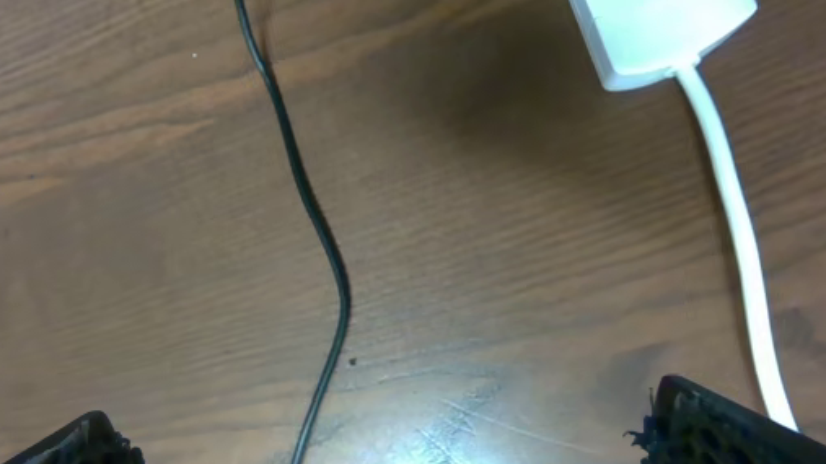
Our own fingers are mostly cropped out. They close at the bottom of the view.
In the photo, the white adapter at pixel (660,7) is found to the right of the gripper.
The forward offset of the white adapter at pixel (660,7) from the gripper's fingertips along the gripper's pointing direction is 6.9 inches.
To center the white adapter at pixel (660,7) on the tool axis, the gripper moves 4.9 inches right and 2.8 inches up.
